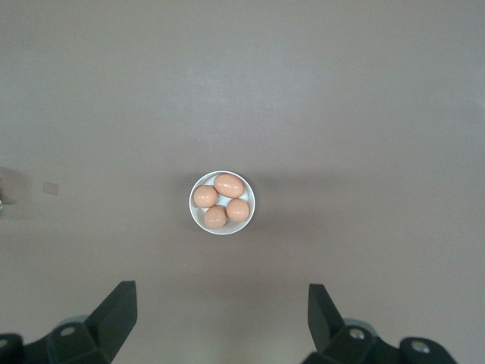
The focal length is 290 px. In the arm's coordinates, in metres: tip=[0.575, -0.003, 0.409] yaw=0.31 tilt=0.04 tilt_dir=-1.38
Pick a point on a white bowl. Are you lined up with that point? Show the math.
White bowl: pixel (231, 227)
Spot straight below the gripper: (237, 185)
Offset right in the image ≈ -0.012 m
Offset up in the image ≈ -0.081 m
Image right, in the arm's axes = (cos(yaw), sin(yaw)) = (cos(0.31), sin(0.31)) = (0.952, 0.305)
Image up, in the arm's axes = (-sin(yaw), cos(yaw)) = (-0.305, 0.952)
Move = offset right * image right + offset up * image up = -0.012 * (0.952, 0.305) + (-0.081) * (-0.305, 0.952) = (0.013, -0.081) m
Target = tip + move = (0.575, -0.003) + (0.013, -0.081) = (0.588, -0.084) m
Distance to move = sqrt(0.013^2 + (-0.081)^2) = 0.082 m
Lined up (within 0.02 m)? 0.082 >= 0.02, so no
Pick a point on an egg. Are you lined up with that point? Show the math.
Egg: pixel (228, 185)
Spot straight below the gripper: (237, 185)
Offset right in the image ≈ -0.016 m
Offset up in the image ≈ 0.001 m
Image right, in the arm's axes = (cos(yaw), sin(yaw)) = (cos(0.31), sin(0.31)) = (0.952, 0.305)
Image up, in the arm's axes = (-sin(yaw), cos(yaw)) = (-0.305, 0.952)
Move = offset right * image right + offset up * image up = -0.016 * (0.952, 0.305) + 0.001 * (-0.305, 0.952) = (-0.016, -0.004) m
Target = tip + move = (0.575, -0.003) + (-0.016, -0.004) = (0.559, -0.007) m
Distance to move = sqrt((-0.016)^2 + (-0.004)^2) = 0.016 m
Lined up (within 0.02 m)? 0.016 < 0.02, so yes
